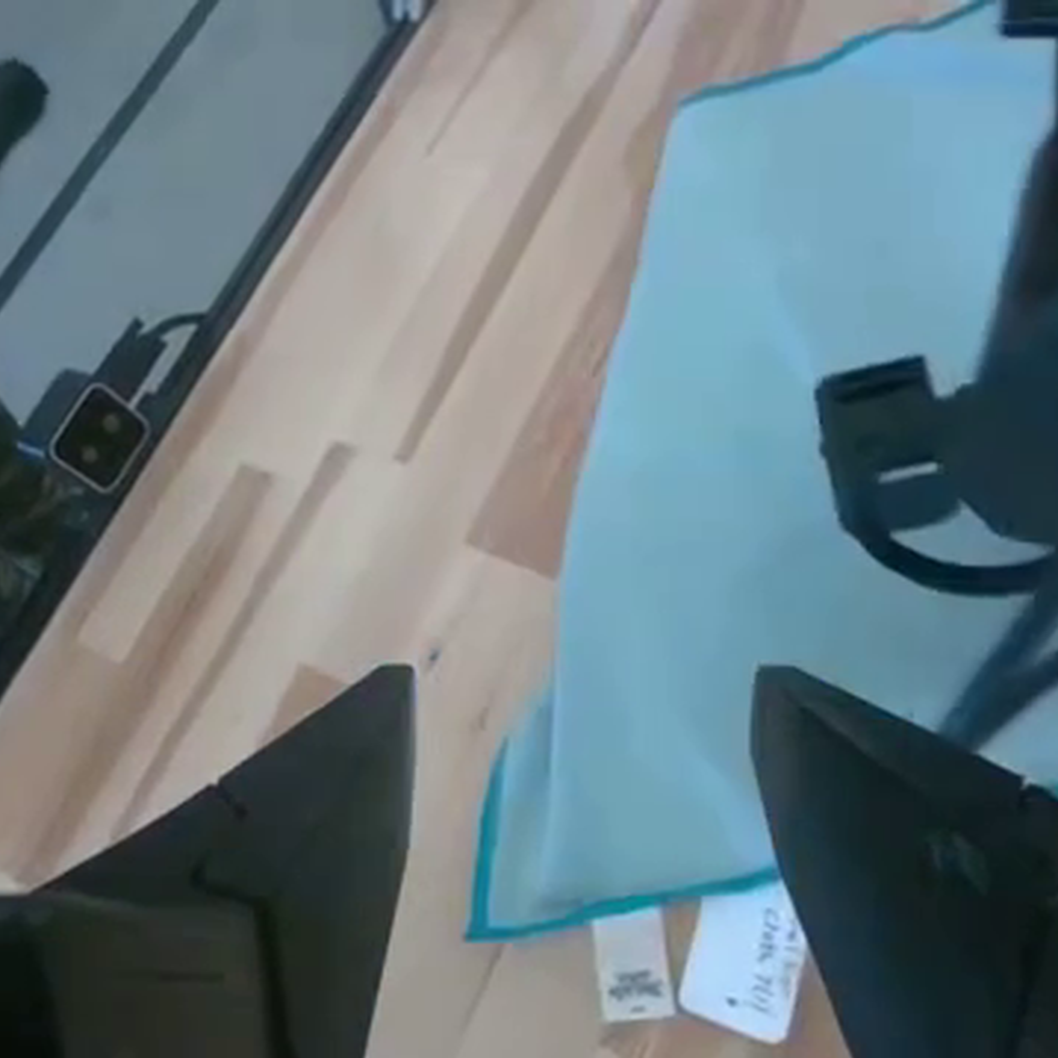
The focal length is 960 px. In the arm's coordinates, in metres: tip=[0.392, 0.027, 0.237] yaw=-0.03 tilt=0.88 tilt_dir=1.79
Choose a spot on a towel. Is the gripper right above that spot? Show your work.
Towel: at (785, 443)
Where the gripper would land: (733, 920)
Gap right in the picture ≈ 0.040 m
Gap up in the picture ≈ 0.177 m
Picture right, in the arm's axes = (cos(yaw), sin(yaw)) = (cos(-0.03), sin(-0.03)) = (1.000, -0.030)
Picture up, in the arm's axes = (-sin(yaw), cos(yaw)) = (0.030, 1.000)
Move = gap right · picture right + gap up · picture up = 0.040 · (1.000, -0.030) + 0.177 · (0.030, 1.000) = (0.045, 0.176) m
Target = tip + move = (0.392, 0.027) + (0.045, 0.176) = (0.437, 0.203) m
Length of the move = √(0.045² + 0.176²) = 0.182 m
Lined up (within 0.02 m)? 0.182 ≥ 0.02, so no
